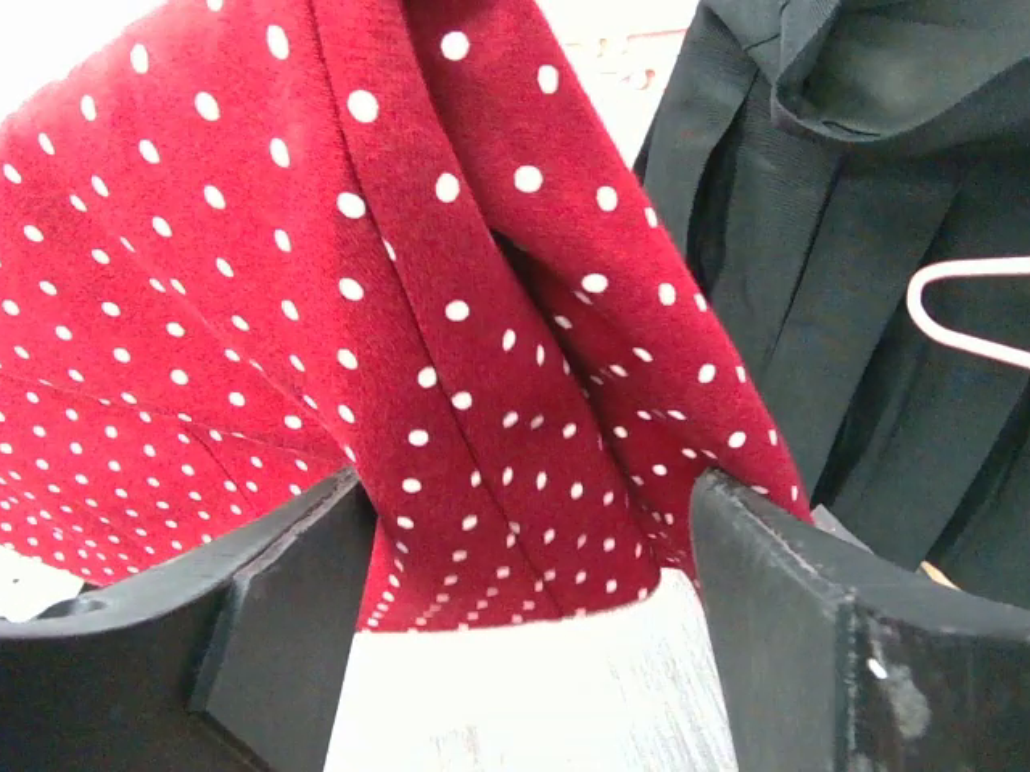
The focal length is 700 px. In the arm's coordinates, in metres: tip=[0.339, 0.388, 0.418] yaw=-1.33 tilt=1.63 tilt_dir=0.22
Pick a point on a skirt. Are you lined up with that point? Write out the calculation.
Skirt: at (482, 356)
Going straight down, the gripper lands at: (529, 478)
Offset right in the image ≈ 0.002 m
Offset up in the image ≈ -0.010 m (measured parallel to the ground, though from here the point appears above the landing spot)
Image right, in the arm's axes = (cos(yaw), sin(yaw)) = (cos(-1.33), sin(-1.33)) = (0.238, -0.971)
Image up, in the arm's axes = (-sin(yaw), cos(yaw)) = (0.971, 0.238)
Move = offset right × image right + offset up × image up = 0.002 × (0.238, -0.971) + (-0.010) × (0.971, 0.238) = (-0.009, -0.004) m
New position = tip + move = (0.339, 0.388) + (-0.009, -0.004) = (0.330, 0.384) m
Length of the move = √((-0.009)² + (-0.004)²) = 0.010 m
Lined up (within 0.02 m)? 0.010 < 0.02, so yes
